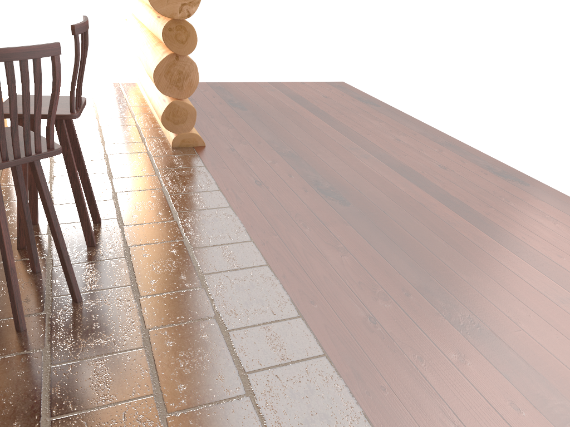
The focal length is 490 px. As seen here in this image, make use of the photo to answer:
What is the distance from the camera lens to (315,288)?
290 cm

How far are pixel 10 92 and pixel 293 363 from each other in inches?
66.2

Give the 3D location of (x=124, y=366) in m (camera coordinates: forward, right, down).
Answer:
(2.24, -0.73, 0.70)

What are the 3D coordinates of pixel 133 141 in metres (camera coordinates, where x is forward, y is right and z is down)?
(4.81, -1.47, -0.70)

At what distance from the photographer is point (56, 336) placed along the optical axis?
2.38 meters

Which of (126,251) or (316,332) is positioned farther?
(126,251)

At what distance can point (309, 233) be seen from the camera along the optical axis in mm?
3481

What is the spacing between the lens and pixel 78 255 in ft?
9.84

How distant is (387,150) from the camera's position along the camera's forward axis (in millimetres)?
5184

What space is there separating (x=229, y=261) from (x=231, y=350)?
2.57 feet

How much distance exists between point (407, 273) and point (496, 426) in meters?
1.14

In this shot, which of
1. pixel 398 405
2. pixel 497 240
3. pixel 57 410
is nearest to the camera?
pixel 57 410

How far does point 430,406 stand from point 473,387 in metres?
0.27

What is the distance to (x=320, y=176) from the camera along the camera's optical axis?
4.42 meters

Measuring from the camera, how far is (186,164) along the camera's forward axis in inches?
174

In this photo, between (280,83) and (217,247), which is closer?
(217,247)

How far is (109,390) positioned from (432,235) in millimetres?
2430

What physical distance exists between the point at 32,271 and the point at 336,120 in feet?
13.4

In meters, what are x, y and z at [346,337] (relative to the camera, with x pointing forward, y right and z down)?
(2.54, 0.32, 0.64)

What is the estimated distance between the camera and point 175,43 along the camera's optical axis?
14.0 feet

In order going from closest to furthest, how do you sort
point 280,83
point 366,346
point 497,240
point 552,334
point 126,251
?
point 366,346 → point 552,334 → point 126,251 → point 497,240 → point 280,83

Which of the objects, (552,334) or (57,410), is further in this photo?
(552,334)

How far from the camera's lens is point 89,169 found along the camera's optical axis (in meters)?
4.14
